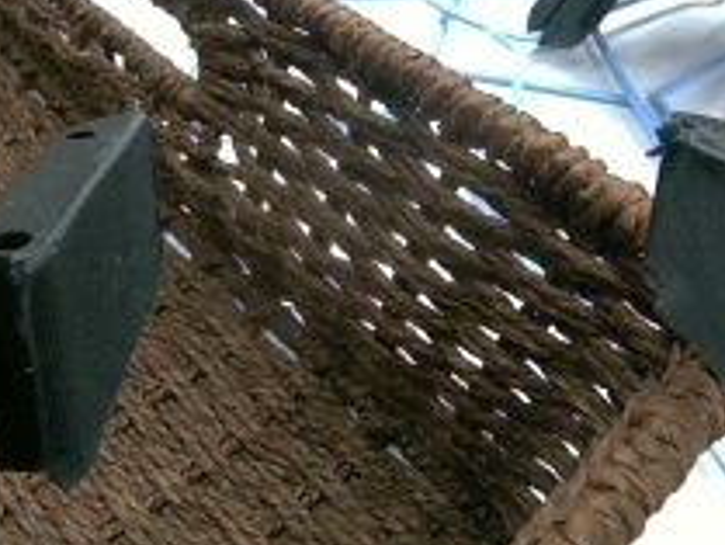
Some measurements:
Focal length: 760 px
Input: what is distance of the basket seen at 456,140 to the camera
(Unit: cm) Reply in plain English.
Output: The camera is 14.7 cm from the basket seen at 456,140.
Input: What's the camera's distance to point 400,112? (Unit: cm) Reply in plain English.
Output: Somewhere near 15.5 cm.
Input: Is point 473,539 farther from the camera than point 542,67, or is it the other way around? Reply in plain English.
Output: Looks like point 542,67.
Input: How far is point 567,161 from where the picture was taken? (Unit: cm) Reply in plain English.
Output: It's 13.1 cm away.
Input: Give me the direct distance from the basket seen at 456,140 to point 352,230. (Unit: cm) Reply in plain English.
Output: Looks like 4.5 cm.
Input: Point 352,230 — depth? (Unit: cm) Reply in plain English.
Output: The camera is 18.4 cm from point 352,230.
